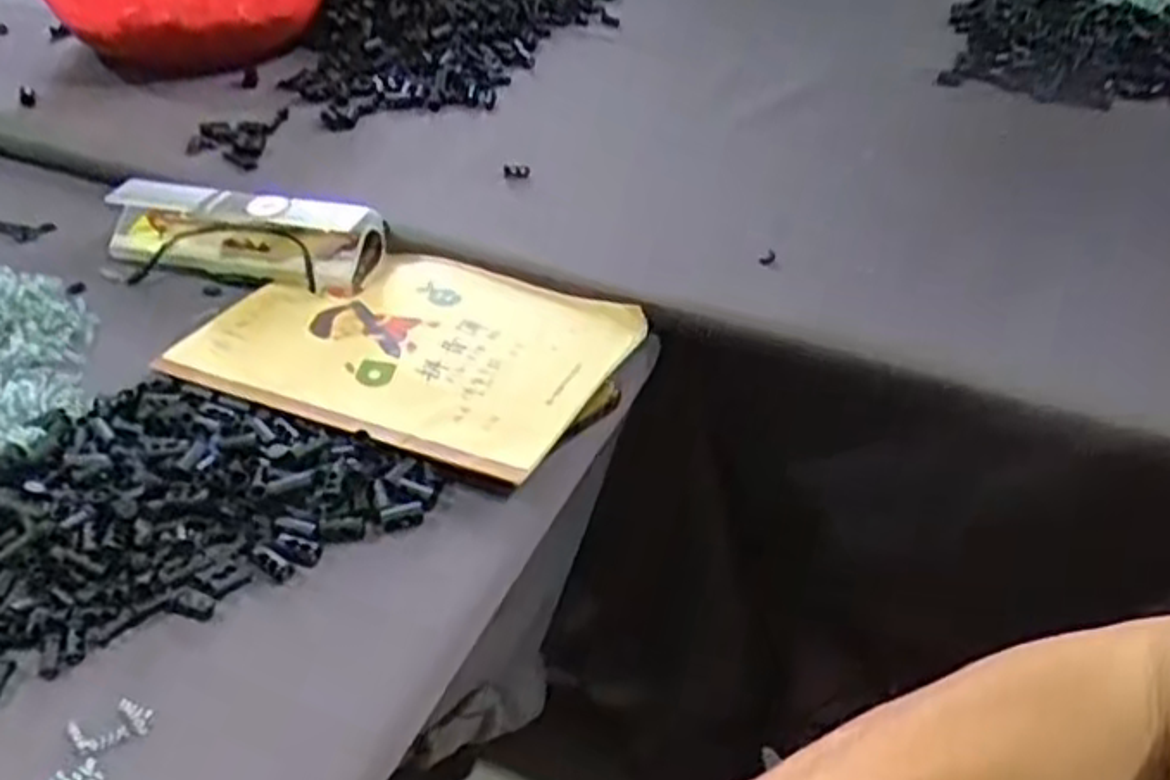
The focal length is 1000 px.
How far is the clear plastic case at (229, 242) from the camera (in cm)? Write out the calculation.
Opposite edges: (106, 202), (388, 235)
Physical span ≈ 15.7 cm
Span in pixels = √((388 - 106)² + (235 - 202)²) = 284 px
Distance = focal length × physical span / span in pixels = 1000 × 15.7 / 284 = 55.3 cm
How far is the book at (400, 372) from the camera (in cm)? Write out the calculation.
Opposite edges: (156, 369), (647, 324)
Physical span ≈ 25.5 cm
Span in pixels = √((647 - 156)² + (369 - 324)²) = 493 px
Distance = focal length × physical span / span in pixels = 1000 × 25.5 / 493 = 51.7 cm
